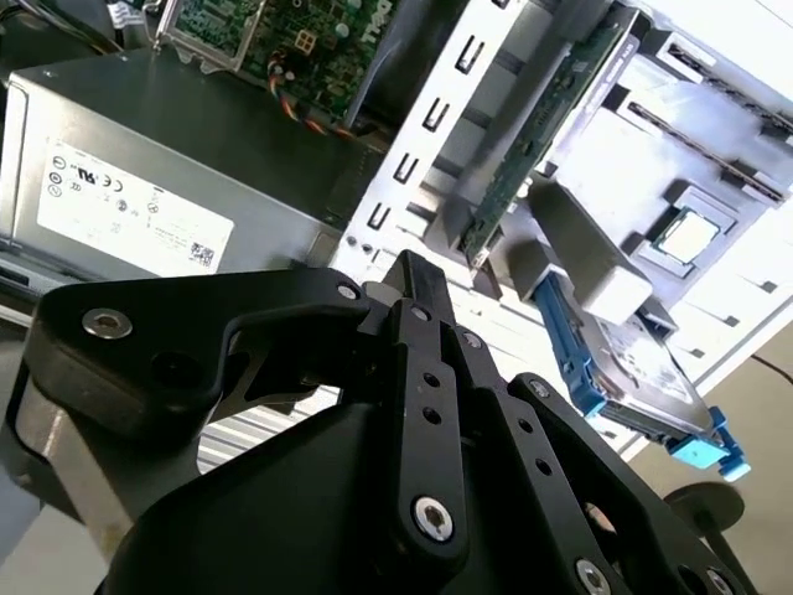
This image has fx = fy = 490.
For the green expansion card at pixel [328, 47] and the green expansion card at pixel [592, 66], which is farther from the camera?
The green expansion card at pixel [328, 47].
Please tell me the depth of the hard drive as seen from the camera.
Roughly 292 mm.
